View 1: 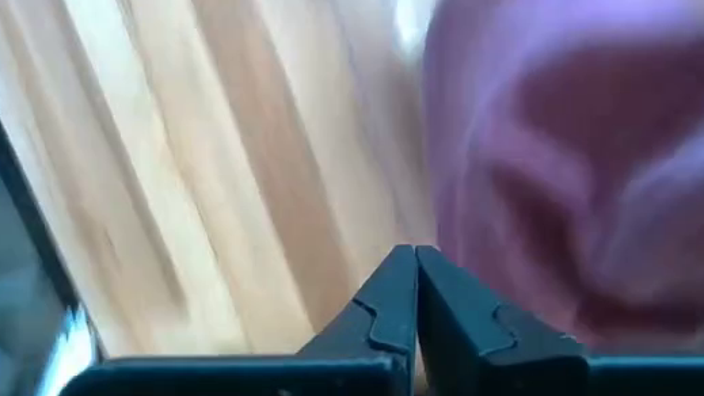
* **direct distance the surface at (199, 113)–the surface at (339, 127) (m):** 0.099
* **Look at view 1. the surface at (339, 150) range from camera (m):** 0.285
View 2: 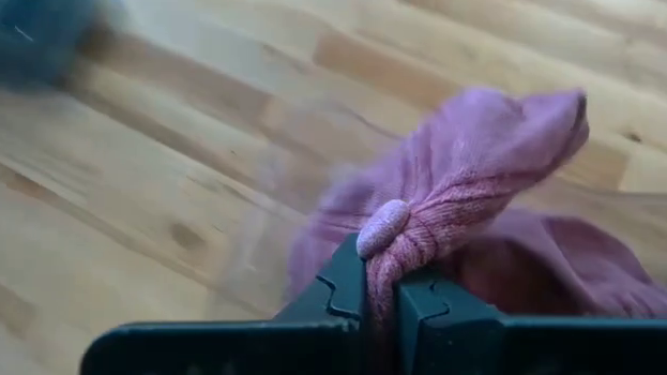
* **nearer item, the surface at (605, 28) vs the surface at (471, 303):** surface at (471, 303)
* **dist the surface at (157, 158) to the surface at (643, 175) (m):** 0.441
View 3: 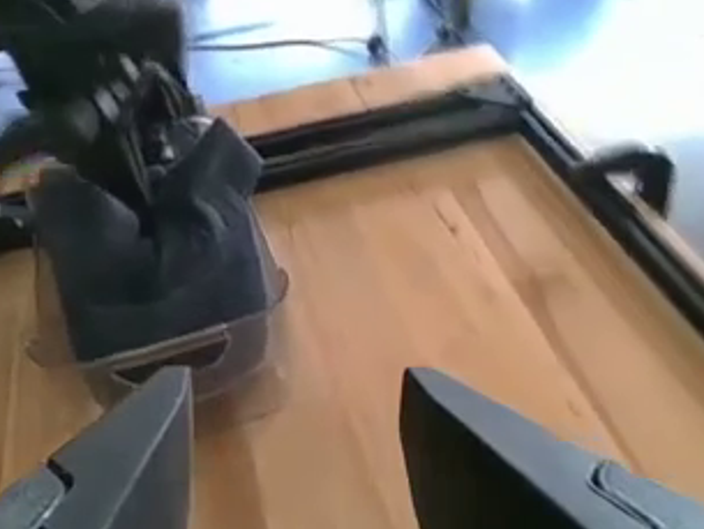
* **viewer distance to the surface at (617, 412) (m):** 0.515
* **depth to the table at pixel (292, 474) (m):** 0.487
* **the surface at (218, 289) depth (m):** 0.497
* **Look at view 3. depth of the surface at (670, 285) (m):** 0.587
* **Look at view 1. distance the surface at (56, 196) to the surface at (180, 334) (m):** 0.143
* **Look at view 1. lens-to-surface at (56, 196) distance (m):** 0.347
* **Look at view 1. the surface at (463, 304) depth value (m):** 0.072
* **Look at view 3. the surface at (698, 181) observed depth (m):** 2.139
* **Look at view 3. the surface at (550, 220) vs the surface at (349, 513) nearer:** surface at (349, 513)
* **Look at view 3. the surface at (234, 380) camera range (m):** 0.495
